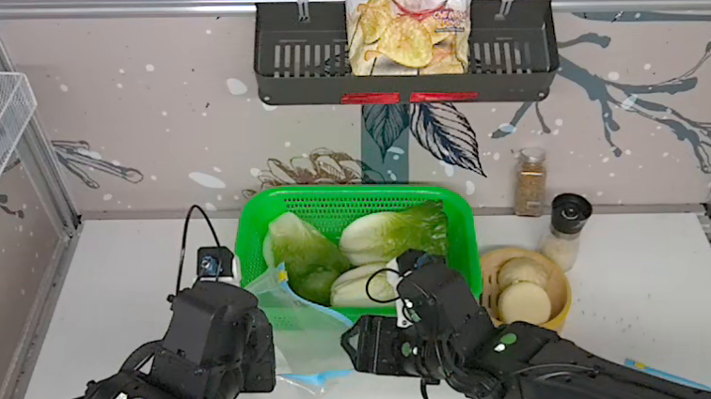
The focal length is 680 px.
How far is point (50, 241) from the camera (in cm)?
125.8
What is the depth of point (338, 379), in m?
0.788
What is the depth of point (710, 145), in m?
1.208
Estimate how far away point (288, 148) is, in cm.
119.7
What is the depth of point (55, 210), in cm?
123.0
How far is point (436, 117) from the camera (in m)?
1.165
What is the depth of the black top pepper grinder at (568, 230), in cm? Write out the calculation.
True size: about 12.6 cm
Edges: (564, 268), (572, 192)
Apparent size = sqrt((572 - 564)^2 + (268 - 192)^2) = 76 px
Depth = focal length * true size / apparent size = 680 * 12.6 / 76 = 112.7 cm
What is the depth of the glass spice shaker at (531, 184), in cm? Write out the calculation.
True size: about 12.2 cm
Edges: (531, 149), (531, 219)
Apparent size = 219 - 149 = 70 px
Depth = focal length * true size / apparent size = 680 * 12.2 / 70 = 118.5 cm
